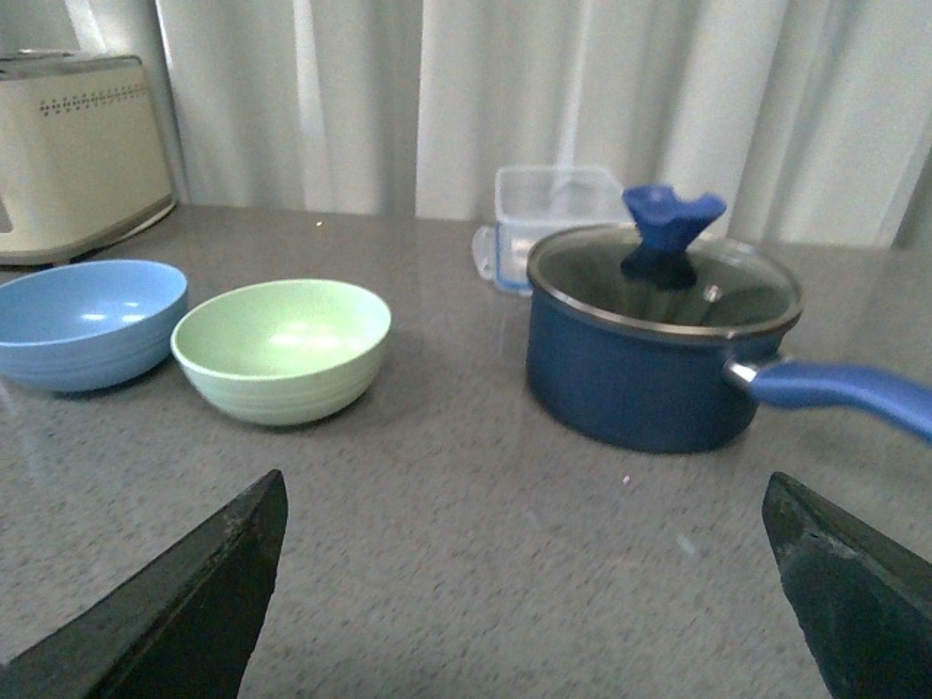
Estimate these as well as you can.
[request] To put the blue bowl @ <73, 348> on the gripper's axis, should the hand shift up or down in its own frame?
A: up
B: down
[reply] B
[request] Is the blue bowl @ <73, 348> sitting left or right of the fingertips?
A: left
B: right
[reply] A
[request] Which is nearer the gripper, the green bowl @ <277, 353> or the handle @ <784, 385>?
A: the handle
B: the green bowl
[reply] A
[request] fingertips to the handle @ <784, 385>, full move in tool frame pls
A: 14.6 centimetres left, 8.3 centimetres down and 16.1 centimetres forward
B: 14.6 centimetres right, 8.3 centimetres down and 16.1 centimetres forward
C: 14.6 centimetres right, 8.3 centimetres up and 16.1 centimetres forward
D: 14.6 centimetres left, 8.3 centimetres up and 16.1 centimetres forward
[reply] B
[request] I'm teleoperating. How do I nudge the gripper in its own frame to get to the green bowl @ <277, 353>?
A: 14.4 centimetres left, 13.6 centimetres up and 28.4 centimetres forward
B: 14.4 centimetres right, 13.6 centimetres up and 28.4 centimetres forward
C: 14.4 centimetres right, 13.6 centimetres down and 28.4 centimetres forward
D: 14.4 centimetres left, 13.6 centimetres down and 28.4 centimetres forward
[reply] D
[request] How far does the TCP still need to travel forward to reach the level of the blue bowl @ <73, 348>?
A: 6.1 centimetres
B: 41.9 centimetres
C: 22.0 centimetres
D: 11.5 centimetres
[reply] C
